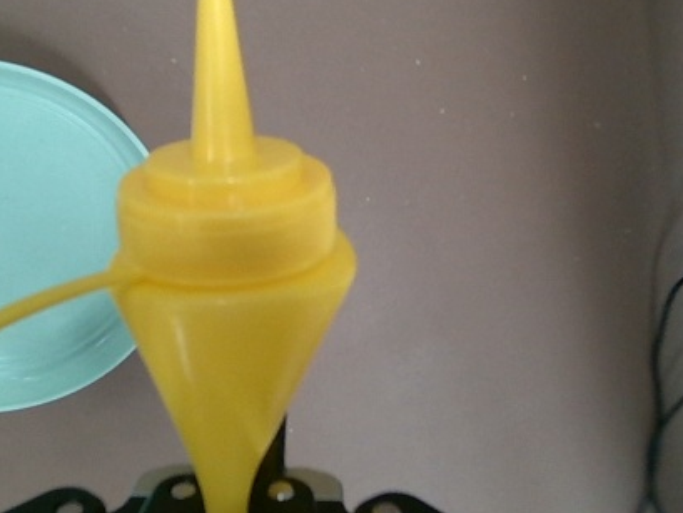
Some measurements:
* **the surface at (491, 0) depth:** 15.2 inches
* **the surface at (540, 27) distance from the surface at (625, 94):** 3.5 inches
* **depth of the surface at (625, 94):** 17.7 inches
